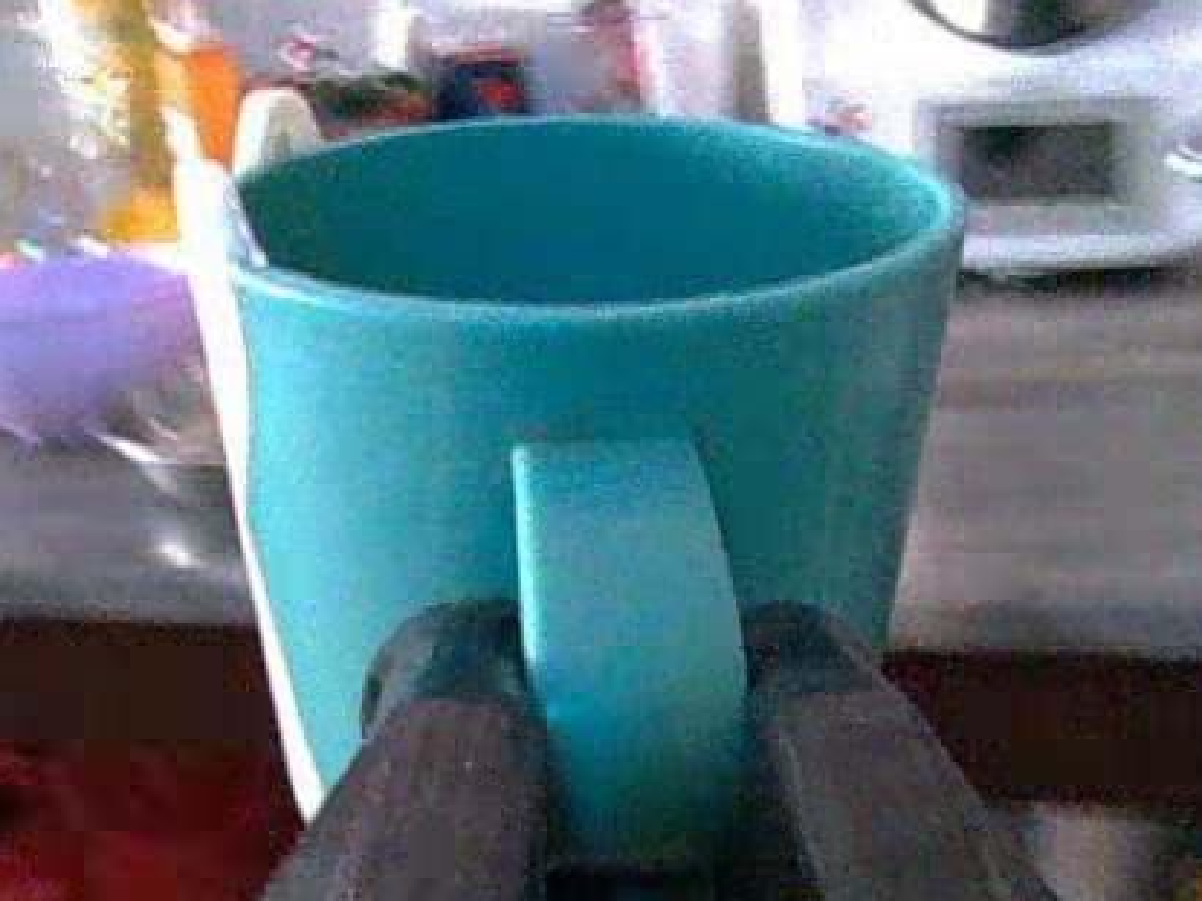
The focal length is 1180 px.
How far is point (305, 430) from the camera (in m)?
0.104
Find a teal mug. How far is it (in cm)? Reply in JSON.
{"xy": [601, 369], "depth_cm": 8.9}
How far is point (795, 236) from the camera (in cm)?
15.1
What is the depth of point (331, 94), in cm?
83.1
